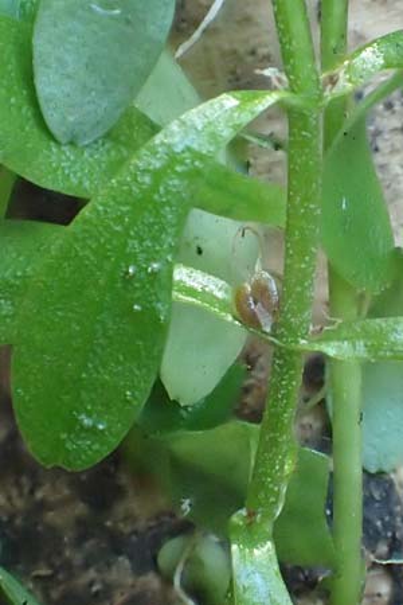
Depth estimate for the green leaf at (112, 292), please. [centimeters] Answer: It's roughly 4.1 centimeters from the lens.
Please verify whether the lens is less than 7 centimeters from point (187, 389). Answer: yes
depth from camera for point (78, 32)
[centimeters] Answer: Maybe 4.6 centimeters.
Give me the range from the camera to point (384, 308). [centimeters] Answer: Roughly 5.4 centimeters from the viewpoint.
